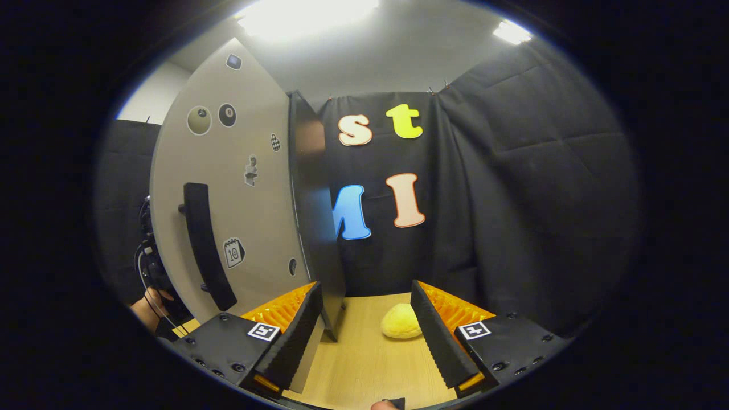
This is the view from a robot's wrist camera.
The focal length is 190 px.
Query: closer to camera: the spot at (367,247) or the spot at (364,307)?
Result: The spot at (364,307) is nearer.
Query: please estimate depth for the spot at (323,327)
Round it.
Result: About 44 centimeters.
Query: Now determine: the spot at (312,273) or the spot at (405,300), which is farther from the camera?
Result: Looks like the spot at (405,300).
